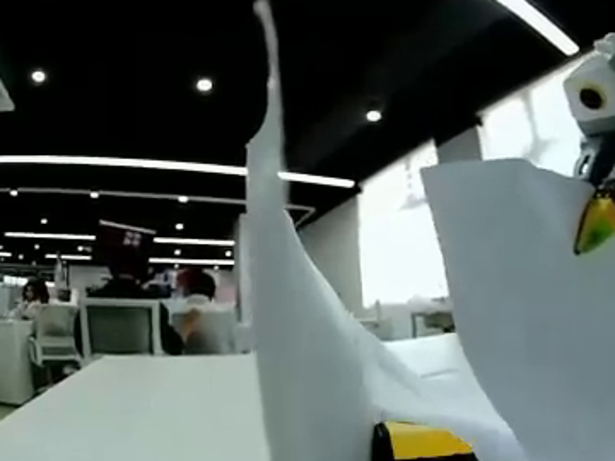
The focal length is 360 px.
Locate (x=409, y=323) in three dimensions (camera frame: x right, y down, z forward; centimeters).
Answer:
(101.9, 94.6, 346.9)

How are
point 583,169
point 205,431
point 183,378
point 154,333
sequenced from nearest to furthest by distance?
point 583,169 → point 205,431 → point 183,378 → point 154,333

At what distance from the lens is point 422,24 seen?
2.394 m

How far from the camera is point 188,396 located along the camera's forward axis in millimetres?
477

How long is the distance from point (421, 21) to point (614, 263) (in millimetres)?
2795

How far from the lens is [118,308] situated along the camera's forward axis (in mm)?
1707

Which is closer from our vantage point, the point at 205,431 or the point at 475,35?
the point at 205,431

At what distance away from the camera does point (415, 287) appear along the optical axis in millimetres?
3860

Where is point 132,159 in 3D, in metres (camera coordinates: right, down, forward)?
(-1.980, -0.797, 3.646)

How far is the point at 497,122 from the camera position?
291.8 cm

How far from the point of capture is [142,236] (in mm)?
2903

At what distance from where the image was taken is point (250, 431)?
0.330m

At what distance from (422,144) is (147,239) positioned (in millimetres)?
3122

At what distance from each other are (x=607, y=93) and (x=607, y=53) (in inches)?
1.50

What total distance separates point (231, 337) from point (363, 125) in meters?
2.701

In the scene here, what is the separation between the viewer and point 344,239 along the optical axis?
5580 millimetres

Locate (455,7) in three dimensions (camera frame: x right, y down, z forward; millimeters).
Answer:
(1014, -1695, 2153)

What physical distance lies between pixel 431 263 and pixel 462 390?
3.420 meters

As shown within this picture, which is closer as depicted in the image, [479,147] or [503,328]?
[503,328]

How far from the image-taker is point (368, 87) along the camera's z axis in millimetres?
3267

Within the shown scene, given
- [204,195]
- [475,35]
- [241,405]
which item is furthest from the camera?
[204,195]

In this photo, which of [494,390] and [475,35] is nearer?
[494,390]

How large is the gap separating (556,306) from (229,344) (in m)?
2.378
